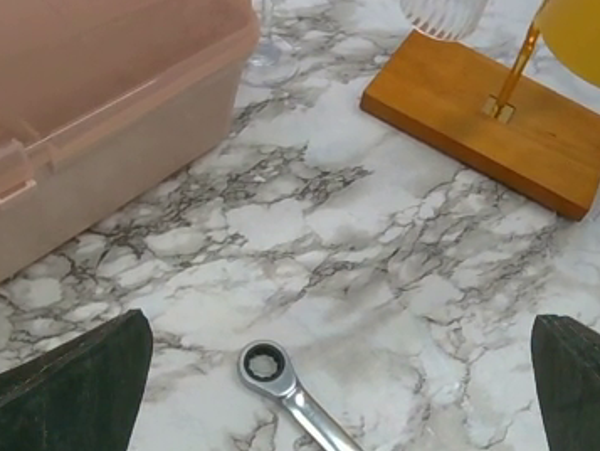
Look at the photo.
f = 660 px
Is the box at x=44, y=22 on the gripper's right or left side? -> left
Question for the scene: gripper goes 10 cm ahead in its facing direction — is the box still beyond it? Return a boolean. -> true
